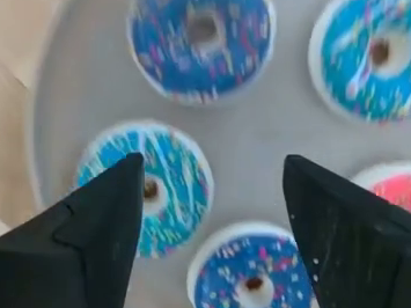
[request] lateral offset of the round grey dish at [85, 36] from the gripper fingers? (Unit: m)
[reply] 0.045 left
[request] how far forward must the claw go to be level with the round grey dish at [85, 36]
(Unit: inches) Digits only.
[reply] 1.6
